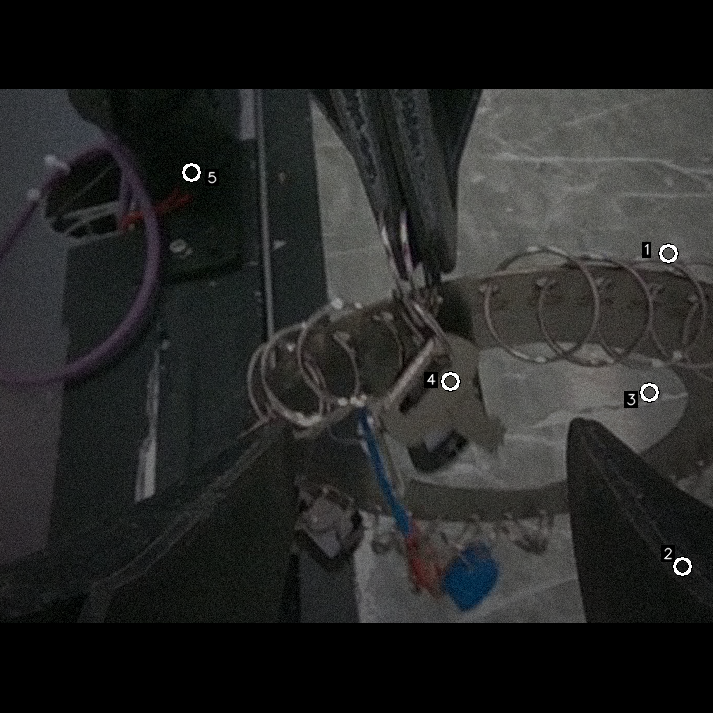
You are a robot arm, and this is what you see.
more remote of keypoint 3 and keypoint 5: keypoint 5
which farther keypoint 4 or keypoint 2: keypoint 4
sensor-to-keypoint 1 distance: 17.7 inches
